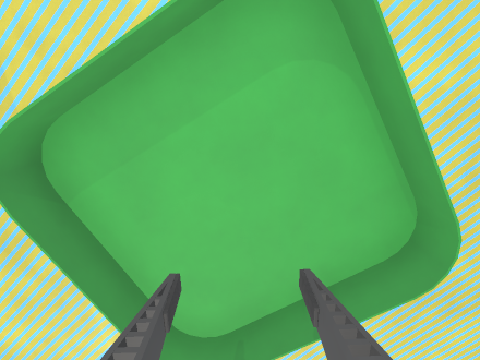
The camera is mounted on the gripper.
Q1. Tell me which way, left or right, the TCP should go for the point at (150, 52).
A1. Left

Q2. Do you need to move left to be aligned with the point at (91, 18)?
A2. Yes

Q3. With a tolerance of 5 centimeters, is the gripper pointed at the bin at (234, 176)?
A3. Yes

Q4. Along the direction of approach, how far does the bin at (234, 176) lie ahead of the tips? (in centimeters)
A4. 12.6 centimeters

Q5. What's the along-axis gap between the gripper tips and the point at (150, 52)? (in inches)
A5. 4.8 inches

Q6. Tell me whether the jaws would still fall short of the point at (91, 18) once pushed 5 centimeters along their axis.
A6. Yes

